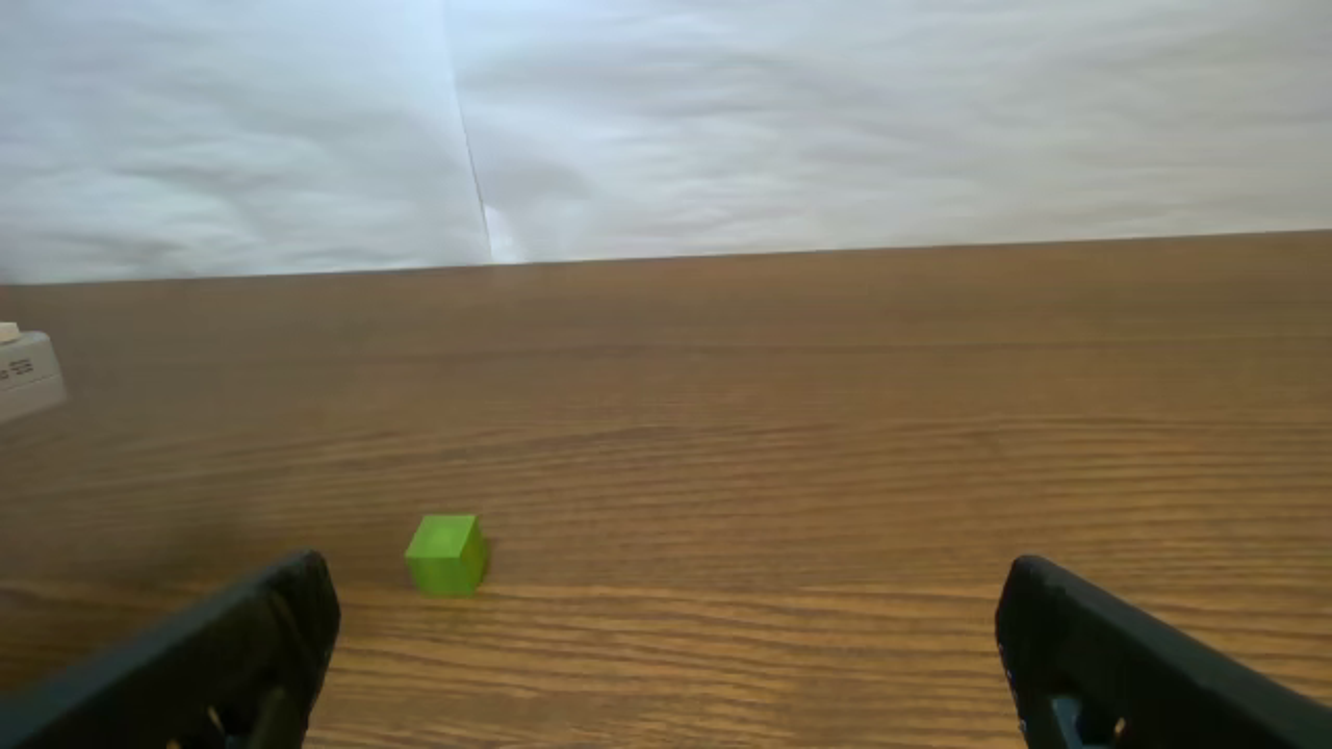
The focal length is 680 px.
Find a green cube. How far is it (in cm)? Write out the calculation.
Pixel: (446, 552)
Opposite edges: (406, 555), (488, 555)
Apparent size = 488 − 406 = 82 px
Physical size ≈ 3.7 cm
Depth = focal length × physical size / apparent size = 680 × 3.7 / 82 = 30.7 cm
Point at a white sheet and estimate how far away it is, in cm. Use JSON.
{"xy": [234, 144], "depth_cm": 61.3}
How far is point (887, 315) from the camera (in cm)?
51.5
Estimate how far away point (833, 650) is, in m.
0.279
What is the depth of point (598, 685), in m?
0.272
